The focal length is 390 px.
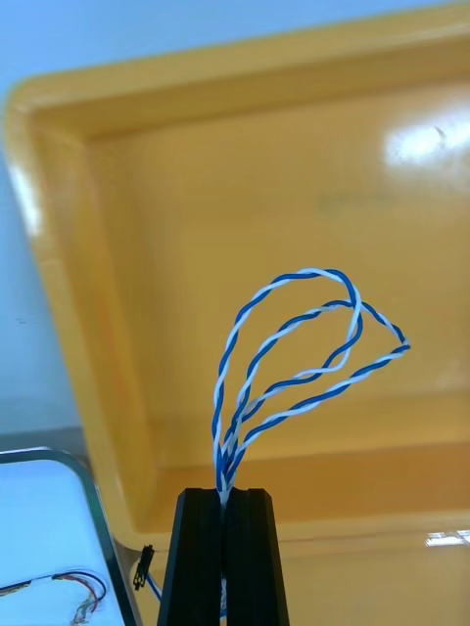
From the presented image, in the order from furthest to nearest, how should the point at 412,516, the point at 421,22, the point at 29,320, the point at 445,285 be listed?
the point at 29,320 → the point at 445,285 → the point at 412,516 → the point at 421,22

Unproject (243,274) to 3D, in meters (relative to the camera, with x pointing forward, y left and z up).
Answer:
(0.285, -0.012, 0.028)

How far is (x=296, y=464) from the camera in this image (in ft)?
1.05

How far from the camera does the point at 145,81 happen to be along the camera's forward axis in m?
0.21

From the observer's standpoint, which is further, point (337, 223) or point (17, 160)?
point (337, 223)

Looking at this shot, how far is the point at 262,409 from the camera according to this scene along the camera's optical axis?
31.8 centimetres

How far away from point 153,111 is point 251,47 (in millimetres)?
72

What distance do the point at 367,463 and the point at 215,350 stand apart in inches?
6.04

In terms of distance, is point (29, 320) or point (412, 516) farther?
point (29, 320)

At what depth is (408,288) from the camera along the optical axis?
28.2cm

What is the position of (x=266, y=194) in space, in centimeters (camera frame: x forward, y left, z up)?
(26.9, -2.8, 8.3)

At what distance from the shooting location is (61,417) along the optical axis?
326 millimetres

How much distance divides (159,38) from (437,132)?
191 mm

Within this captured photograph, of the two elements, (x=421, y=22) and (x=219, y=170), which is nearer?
(x=421, y=22)

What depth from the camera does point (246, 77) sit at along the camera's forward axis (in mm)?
209

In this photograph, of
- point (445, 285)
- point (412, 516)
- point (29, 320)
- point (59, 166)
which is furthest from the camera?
point (29, 320)

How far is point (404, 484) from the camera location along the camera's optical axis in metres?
0.28

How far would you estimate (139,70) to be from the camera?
0.20 metres

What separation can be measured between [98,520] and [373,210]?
34.6cm

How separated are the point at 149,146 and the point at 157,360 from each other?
0.520ft

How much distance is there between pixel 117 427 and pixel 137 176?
176mm

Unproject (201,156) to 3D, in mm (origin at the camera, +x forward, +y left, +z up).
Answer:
(264, 17, 107)

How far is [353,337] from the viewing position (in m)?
0.29
